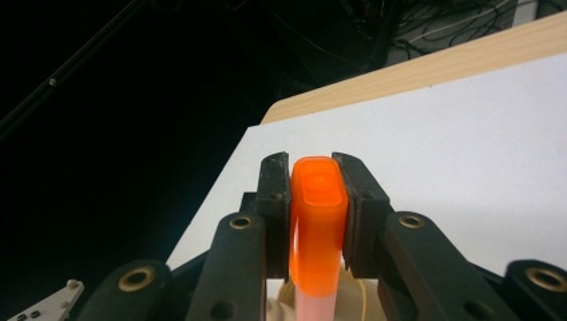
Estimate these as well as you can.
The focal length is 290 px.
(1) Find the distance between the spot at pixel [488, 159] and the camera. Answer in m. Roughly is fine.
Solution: 0.25
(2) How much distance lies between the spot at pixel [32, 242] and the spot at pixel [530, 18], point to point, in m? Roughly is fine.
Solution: 1.88
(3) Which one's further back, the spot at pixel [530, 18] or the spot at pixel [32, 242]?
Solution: spot at pixel [530, 18]
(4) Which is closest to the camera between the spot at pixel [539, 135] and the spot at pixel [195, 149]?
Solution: spot at pixel [539, 135]
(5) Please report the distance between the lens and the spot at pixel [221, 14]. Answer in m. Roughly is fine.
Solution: 1.32
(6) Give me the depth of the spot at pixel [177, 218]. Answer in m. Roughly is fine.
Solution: 1.16
